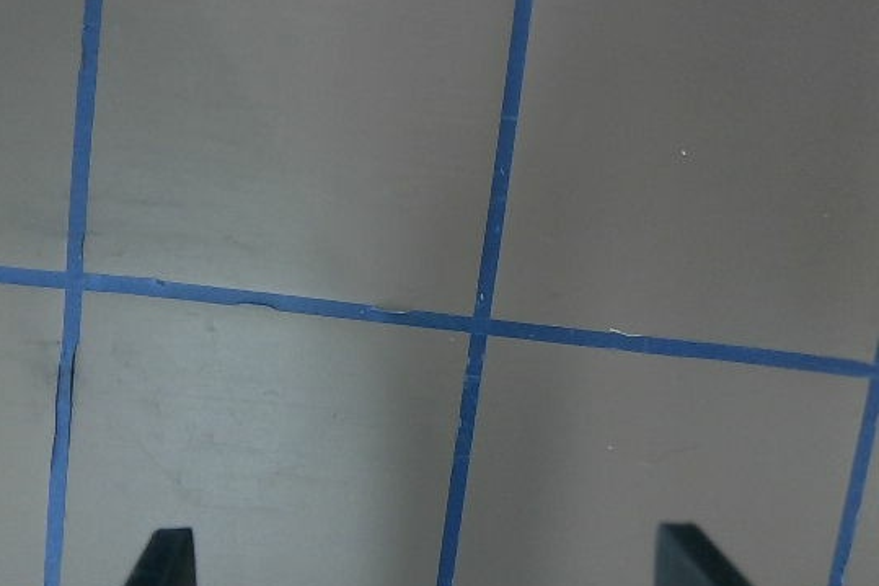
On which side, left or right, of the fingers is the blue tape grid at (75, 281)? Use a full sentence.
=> To grasp the blue tape grid at (75, 281), the jaws have to slide left.
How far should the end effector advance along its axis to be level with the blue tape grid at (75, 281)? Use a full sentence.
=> The along-axis distance from the fingertips to the blue tape grid at (75, 281) works out to 0.288 metres.
